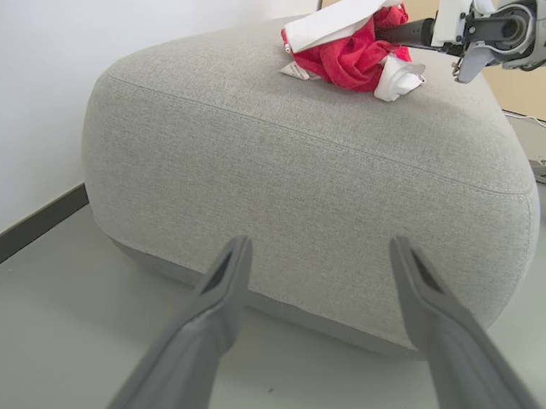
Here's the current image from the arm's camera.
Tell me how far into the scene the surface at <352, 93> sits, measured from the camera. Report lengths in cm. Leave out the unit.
38
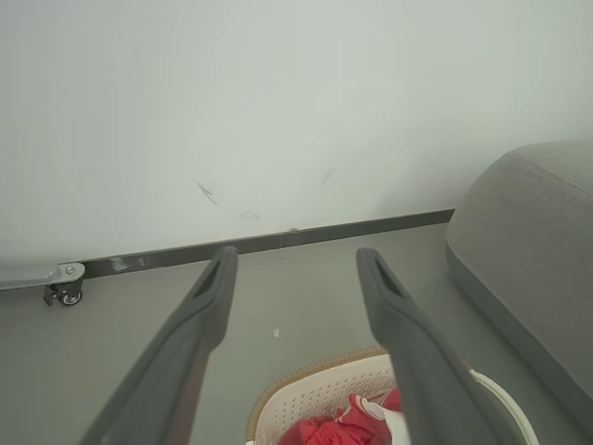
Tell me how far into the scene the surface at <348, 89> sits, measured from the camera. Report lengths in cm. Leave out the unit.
57
